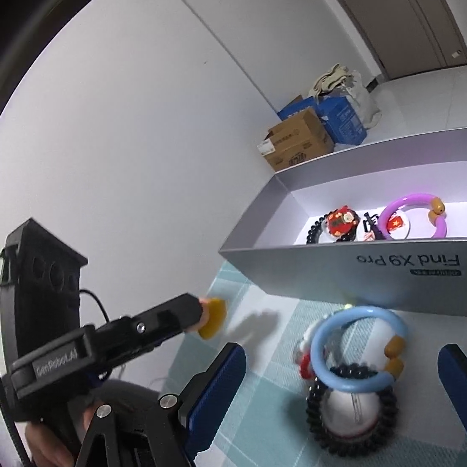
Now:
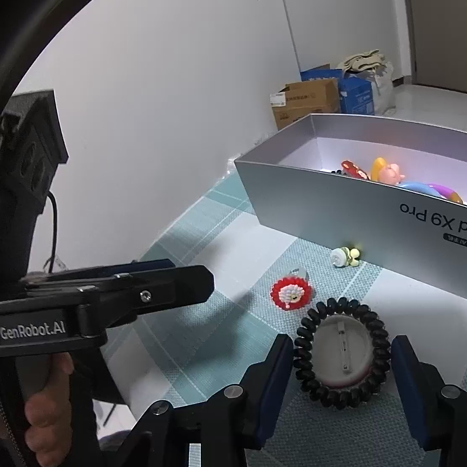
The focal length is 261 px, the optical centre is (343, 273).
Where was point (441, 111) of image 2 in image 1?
[423, 97]
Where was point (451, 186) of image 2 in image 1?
[429, 193]
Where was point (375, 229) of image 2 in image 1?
[352, 281]
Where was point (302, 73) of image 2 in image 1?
[279, 114]
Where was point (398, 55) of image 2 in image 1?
[361, 59]
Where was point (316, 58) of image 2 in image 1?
[287, 93]
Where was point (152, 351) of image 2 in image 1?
hidden
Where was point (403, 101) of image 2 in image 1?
[385, 101]
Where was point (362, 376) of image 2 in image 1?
[374, 423]
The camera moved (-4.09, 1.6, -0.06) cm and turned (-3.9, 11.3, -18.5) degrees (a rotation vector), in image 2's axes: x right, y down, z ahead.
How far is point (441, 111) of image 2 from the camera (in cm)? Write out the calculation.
In image 1: (423, 97)
Lens distortion: too large to triangulate
Estimated depth ≈ 140.9 cm
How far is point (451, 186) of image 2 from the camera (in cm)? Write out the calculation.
In image 1: (429, 193)
Lens distortion: too large to triangulate
Estimated depth ≈ 19.2 cm
